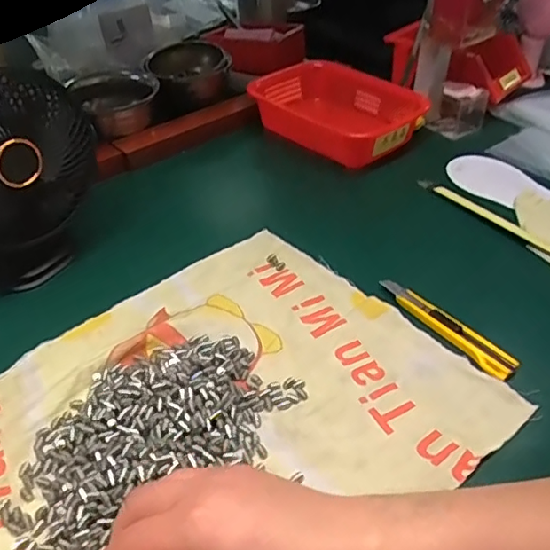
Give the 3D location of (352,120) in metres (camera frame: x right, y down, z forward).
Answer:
(0.117, -0.233, 0.844)

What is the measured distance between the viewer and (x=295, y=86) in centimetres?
84.4

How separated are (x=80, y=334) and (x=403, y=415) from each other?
10.59 inches

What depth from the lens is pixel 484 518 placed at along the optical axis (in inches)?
10.53

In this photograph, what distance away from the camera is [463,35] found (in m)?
0.683

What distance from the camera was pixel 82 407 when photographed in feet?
1.351

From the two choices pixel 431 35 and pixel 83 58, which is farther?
pixel 83 58

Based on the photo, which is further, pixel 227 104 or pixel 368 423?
pixel 227 104

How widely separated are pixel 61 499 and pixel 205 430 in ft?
0.324

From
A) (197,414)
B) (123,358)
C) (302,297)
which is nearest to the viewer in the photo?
(197,414)

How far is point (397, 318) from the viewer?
0.481 m

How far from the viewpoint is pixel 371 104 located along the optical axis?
0.810 meters

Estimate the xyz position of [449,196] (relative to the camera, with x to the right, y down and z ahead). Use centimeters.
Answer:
(19.7, -8.9, 63.6)

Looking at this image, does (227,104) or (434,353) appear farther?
(227,104)

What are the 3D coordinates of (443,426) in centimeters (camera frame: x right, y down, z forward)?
(12.1, 10.8, 40.1)

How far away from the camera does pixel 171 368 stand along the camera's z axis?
42.8 cm

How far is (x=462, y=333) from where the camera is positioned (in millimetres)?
459

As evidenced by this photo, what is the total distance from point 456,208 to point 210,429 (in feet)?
1.251

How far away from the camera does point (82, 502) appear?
34.5 centimetres

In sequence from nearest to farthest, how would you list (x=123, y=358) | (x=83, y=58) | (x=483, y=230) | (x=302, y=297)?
(x=123, y=358)
(x=302, y=297)
(x=483, y=230)
(x=83, y=58)

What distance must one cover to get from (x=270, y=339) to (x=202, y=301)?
0.079m

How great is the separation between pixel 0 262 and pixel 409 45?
0.644 m

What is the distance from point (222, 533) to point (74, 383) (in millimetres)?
220
